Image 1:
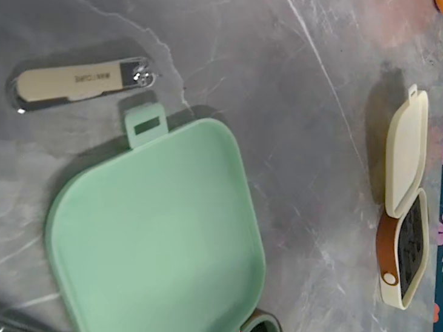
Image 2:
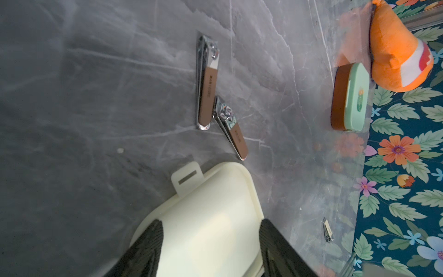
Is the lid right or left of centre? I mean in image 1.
Left
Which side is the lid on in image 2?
Right
